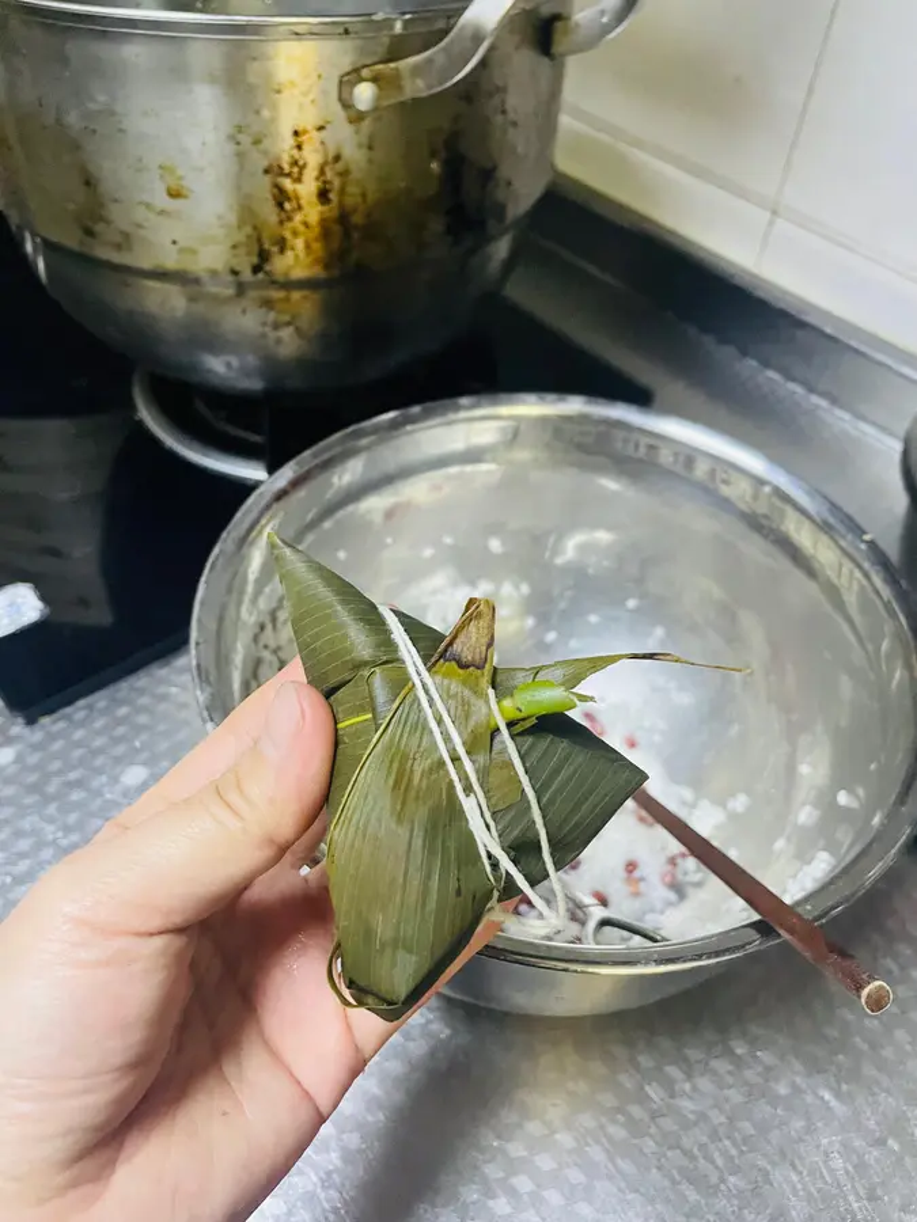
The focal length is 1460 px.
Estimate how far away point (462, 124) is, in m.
0.418
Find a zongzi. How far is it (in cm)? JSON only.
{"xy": [442, 780], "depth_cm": 31.5}
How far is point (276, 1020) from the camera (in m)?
0.385
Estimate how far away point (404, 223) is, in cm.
43.0
